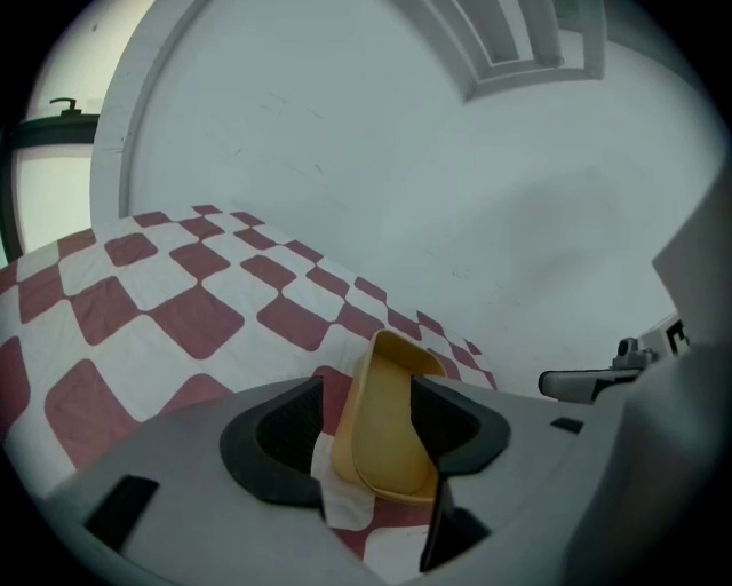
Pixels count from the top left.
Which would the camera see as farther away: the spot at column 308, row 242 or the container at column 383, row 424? The spot at column 308, row 242
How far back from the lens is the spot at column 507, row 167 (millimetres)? 409 millimeters
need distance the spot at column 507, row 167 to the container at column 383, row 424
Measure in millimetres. 758 millimeters
